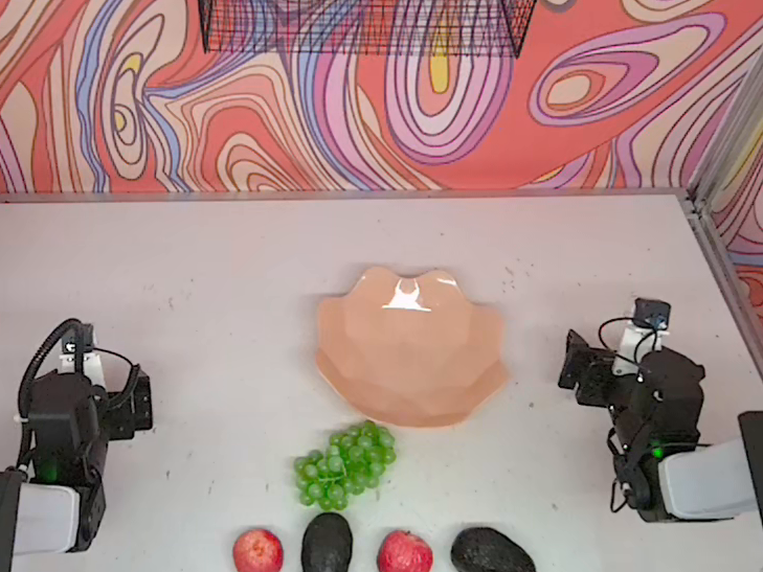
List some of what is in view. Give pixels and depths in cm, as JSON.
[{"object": "green fake grape bunch", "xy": [355, 458], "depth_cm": 89.1}, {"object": "pink faceted fruit bowl", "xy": [414, 350], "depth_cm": 104.0}]
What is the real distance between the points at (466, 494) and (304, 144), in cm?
58.3
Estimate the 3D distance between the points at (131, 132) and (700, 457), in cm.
88.2
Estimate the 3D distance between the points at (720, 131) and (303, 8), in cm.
69.5
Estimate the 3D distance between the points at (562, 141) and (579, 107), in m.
0.06
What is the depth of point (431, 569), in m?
0.84
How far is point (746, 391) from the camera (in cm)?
102.7
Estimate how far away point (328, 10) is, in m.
1.04
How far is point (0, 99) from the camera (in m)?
1.14
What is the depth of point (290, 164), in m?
1.24
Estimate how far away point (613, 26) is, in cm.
105.5
